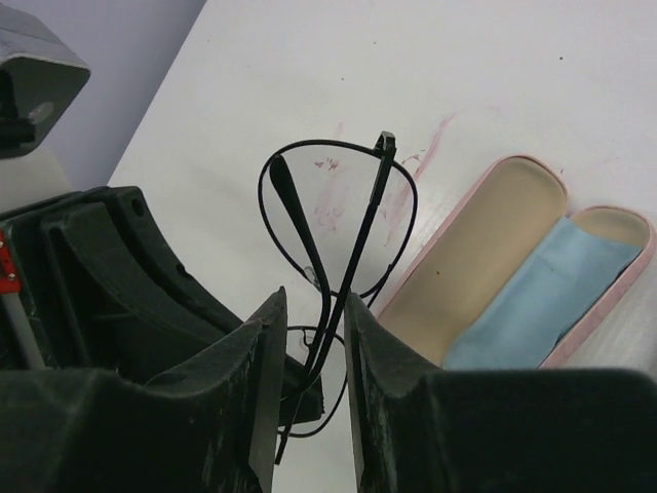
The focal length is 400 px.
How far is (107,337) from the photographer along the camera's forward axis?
0.14m

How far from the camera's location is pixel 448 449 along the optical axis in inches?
1.23

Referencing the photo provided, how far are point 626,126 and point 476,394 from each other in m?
0.30

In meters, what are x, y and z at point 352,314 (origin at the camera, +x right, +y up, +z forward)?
(0.006, -0.019, 0.117)

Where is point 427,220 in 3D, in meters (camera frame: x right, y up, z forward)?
(0.074, 0.022, 0.312)

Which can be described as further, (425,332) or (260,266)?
(260,266)

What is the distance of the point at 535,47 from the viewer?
298 mm

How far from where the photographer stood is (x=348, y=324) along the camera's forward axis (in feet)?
0.38

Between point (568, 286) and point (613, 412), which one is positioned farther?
point (568, 286)

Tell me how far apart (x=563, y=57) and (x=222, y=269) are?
1.120 ft

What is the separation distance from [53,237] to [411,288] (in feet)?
0.66

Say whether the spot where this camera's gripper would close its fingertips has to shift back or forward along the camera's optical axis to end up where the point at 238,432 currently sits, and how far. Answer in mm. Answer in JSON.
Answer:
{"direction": "back", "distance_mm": 79}

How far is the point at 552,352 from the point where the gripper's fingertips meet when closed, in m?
0.14

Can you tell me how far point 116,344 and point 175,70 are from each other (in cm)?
47.5

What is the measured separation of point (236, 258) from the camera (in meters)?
0.40

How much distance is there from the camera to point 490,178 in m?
0.25

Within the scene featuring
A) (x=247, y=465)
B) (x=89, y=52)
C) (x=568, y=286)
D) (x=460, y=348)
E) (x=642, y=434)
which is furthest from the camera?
(x=89, y=52)

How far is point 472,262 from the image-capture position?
28.9cm

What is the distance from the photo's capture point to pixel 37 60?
0.11 m

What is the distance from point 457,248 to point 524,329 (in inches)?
2.62

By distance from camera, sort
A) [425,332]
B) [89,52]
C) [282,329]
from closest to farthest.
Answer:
1. [282,329]
2. [425,332]
3. [89,52]

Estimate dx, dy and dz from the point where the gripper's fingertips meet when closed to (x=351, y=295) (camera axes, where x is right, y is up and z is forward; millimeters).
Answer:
(13, 3, -6)

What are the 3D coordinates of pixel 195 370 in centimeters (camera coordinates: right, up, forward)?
(-2.7, -2.4, 8.0)

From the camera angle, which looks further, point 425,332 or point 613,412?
point 425,332

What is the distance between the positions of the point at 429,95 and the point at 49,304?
305 mm

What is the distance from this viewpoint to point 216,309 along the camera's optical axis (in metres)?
0.17

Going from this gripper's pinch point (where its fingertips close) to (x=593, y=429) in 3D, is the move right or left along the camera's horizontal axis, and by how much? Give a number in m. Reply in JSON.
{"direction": "right", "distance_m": 0.026}
